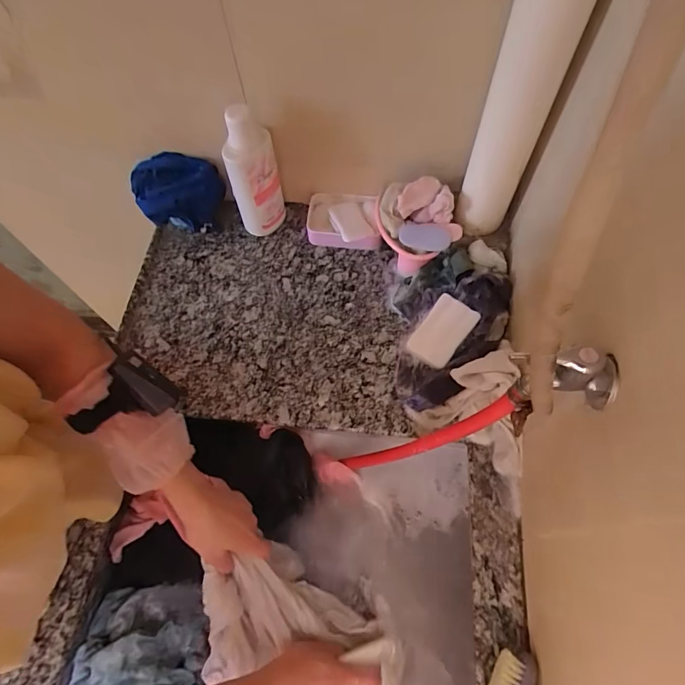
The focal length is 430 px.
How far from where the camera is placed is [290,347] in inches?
25.84

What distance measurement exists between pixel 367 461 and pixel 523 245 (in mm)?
389

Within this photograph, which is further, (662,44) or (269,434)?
(269,434)

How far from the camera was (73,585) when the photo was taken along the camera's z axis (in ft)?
1.712

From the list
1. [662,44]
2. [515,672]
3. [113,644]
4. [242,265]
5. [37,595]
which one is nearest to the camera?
[662,44]

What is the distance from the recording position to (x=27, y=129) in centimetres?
67.6

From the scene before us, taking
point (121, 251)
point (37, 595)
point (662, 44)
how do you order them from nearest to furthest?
point (662, 44)
point (37, 595)
point (121, 251)

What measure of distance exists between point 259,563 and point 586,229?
52.7 centimetres

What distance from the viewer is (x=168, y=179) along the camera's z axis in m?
0.680

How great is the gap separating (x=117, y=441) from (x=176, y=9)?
51.0 centimetres

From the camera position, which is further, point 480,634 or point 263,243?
point 263,243

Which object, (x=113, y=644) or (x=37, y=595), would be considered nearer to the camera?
(x=37, y=595)

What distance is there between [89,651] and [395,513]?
0.445 m

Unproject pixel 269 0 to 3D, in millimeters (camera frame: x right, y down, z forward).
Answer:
(-94, -437, 547)

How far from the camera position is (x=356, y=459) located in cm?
65.9

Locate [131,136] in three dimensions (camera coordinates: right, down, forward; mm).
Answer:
(-335, -327, 682)

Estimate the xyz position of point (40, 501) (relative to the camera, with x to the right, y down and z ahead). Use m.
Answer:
(-0.248, 0.130, 0.352)

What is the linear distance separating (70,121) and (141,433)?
0.531 meters

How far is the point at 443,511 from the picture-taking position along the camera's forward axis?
66.9 centimetres

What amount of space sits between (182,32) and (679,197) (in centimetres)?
57.7

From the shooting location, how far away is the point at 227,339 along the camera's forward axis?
0.665m

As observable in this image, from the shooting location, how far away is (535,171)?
54.8cm

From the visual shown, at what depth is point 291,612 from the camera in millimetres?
571
